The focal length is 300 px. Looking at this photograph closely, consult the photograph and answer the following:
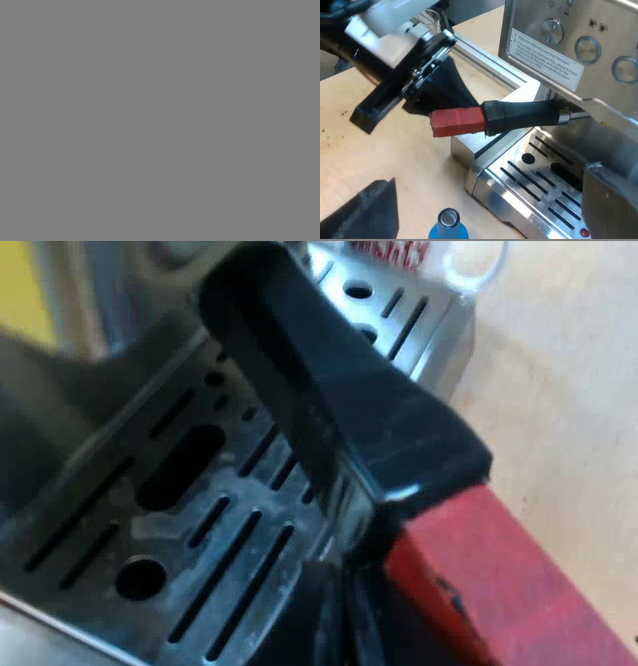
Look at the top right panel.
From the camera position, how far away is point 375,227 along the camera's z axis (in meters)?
0.088

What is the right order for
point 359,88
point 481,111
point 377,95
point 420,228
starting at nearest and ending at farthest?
point 377,95 → point 481,111 → point 420,228 → point 359,88

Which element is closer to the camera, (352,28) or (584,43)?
(584,43)

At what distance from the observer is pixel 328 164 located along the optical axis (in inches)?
17.73

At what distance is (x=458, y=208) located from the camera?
0.421 m

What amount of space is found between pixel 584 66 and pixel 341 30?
20.2 cm

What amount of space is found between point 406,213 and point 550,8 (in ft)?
1.038

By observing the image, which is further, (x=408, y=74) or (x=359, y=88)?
(x=359, y=88)

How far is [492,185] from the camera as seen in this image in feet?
1.273

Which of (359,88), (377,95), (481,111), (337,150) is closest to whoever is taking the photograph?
(377,95)

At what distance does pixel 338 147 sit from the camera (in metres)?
0.473

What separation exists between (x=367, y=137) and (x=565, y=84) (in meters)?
0.353

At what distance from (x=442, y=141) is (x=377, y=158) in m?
0.102

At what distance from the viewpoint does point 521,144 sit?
43.4 cm

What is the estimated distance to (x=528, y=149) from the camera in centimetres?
42.9

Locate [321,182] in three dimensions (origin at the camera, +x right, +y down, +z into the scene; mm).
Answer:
(-227, 81, 429)

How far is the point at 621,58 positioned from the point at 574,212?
0.225m

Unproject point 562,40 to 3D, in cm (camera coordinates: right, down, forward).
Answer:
(5.9, -6.3, 22.8)

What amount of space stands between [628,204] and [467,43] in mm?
601

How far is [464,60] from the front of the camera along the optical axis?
0.643 metres

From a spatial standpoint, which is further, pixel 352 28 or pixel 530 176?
pixel 530 176

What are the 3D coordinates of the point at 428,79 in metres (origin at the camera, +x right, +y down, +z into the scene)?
(-0.049, -0.040, 0.270)

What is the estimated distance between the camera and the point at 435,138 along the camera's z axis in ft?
1.639
